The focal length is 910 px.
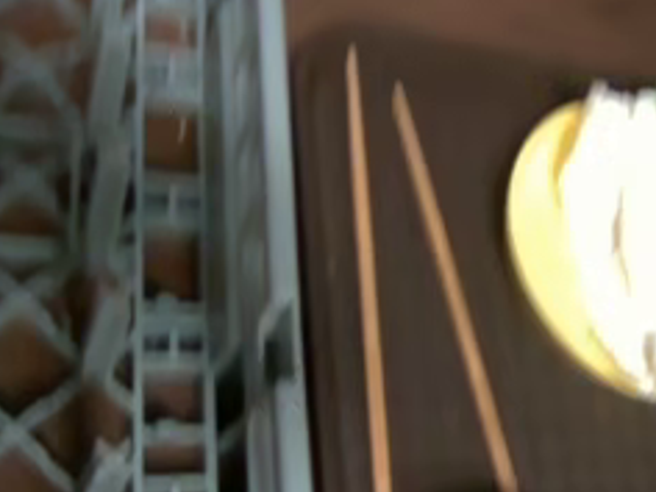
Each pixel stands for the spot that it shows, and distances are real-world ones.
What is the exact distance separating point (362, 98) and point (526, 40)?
136 millimetres

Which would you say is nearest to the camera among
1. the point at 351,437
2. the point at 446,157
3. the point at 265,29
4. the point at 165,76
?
the point at 265,29

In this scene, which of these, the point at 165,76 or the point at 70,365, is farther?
the point at 165,76

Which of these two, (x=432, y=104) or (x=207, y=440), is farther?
(x=432, y=104)

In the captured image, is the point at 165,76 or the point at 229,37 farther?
the point at 165,76

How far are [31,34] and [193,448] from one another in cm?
19.9

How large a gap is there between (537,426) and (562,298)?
75mm

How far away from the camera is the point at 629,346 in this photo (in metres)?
0.480

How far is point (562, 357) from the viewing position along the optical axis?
465mm

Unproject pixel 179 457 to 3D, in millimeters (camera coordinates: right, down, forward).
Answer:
(-58, 86, 382)

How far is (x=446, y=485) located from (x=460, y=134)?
0.197 m

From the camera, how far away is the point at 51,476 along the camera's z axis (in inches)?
14.27

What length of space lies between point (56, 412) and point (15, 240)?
2.88 inches

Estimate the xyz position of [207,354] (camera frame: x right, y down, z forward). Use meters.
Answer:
(-0.048, 0.046, 0.397)

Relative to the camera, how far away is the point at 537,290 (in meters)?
0.474

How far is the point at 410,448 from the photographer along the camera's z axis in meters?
0.420

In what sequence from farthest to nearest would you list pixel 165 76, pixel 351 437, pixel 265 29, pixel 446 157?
1. pixel 446 157
2. pixel 165 76
3. pixel 351 437
4. pixel 265 29

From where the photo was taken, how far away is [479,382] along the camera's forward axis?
44.5 cm

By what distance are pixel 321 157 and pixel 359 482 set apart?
0.165 metres

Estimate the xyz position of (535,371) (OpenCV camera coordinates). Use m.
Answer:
(0.107, 0.065, 0.457)

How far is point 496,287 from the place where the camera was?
47.2 centimetres

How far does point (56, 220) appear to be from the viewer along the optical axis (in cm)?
40.8

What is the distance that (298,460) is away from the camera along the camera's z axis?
11.93 inches
